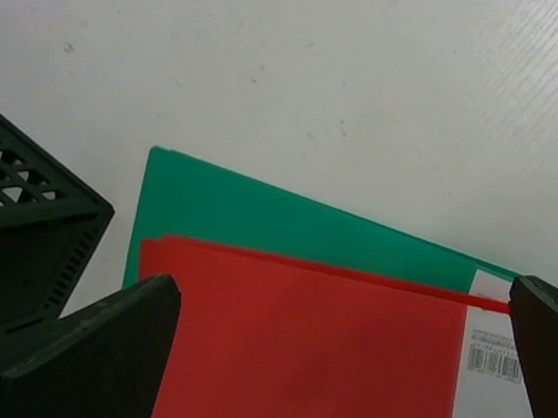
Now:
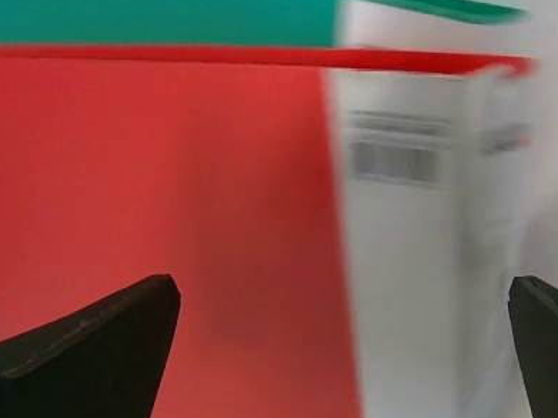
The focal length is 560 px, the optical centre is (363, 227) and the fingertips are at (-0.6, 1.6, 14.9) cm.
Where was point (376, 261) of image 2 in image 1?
out of view
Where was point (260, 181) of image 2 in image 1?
[402, 360]
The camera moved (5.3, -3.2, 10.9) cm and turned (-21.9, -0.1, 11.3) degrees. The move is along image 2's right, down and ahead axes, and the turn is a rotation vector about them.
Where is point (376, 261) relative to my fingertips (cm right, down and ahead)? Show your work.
Match in image 1: out of view, so can't triangulate
Depth ≈ 16.4 cm
Right of the camera = (x − centre x) × depth / focal length = (376 − 363) × 16.4 / 560 = 0.4 cm
Down from the camera = (y − centre y) × depth / focal length = (261 − 227) × 16.4 / 560 = 1.0 cm
From the fingertips = (right, down, depth) − fingertips = (0.4, 1.0, 16.4) − (-0.6, 1.6, 14.9) = (1.0, -0.6, 1.5) cm
Between the fingers? maybe
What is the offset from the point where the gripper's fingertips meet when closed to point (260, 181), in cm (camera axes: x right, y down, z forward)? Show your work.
Match in image 1: (402, 360)
Lens distortion: small
With the camera's turn undone = (402, 360) rotated by (21.9, 0.1, -11.3) degrees = (406, 134)
Disparity in x = 406 − 260 = 146 px
Pixels from centre = 406 − 363 = 43 px
Depth = (focal length × move right − pixels from centre × move ahead) / disparity = (560 × 5.3 − 43 × 10.9) / 146 = (2968 − 468.7) / 146 = 2499.3 / 146 = 17.1 cm
Right of the camera = (x − centre x) × depth / focal length = (260 − 363) × 17.1 / 560 = -3.1 cm
Down from the camera = (y − centre y) × depth / focal length = (181 − 227) × 17.1 / 560 = -1.4 cm
From the fingertips = (right, down, depth) − fingertips = (-3.1, -1.4, 17.1) − (-0.6, 1.6, 14.9) = (-2.5, -3.0, 2.2) cm
Between the fingers? no
